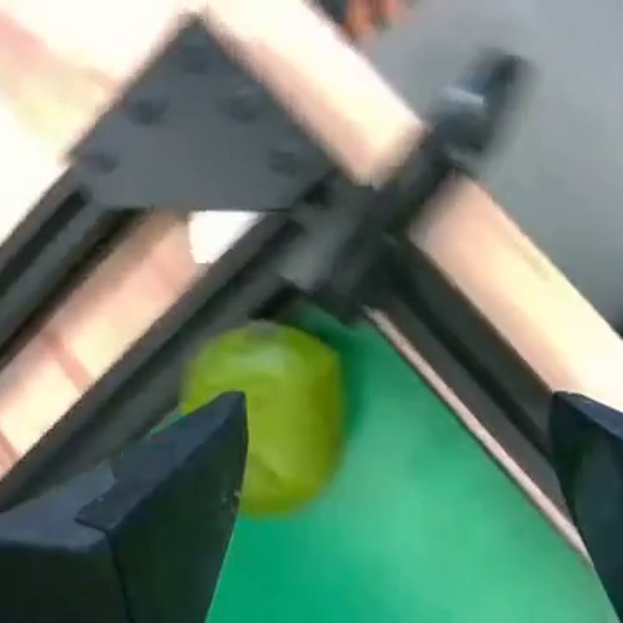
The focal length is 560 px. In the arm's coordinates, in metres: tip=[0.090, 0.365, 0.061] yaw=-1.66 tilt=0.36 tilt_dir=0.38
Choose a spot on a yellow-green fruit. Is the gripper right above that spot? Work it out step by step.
Yellow-green fruit: at (269, 362)
Where the gripper would land: (418, 371)
Error right in the picture ≈ -0.036 m
Error up in the picture ≈ 0.007 m
Picture right, in the arm's axes = (cos(yaw), sin(yaw)) = (cos(-1.66), sin(-1.66)) = (-0.089, -0.996)
Picture up, in the arm's axes = (-sin(yaw), cos(yaw)) = (0.996, -0.089)
Move = error right * picture right + error up * picture up = -0.036 * (-0.089, -0.996) + 0.007 * (0.996, -0.089) = (0.010, 0.035) m
Goal = tip + move = (0.090, 0.365) + (0.010, 0.035) = (0.100, 0.400) m
Length of the move = sqrt(0.010^2 + 0.035^2) = 0.036 m
Lined up (within 0.02 m)? 0.036 >= 0.02, so no
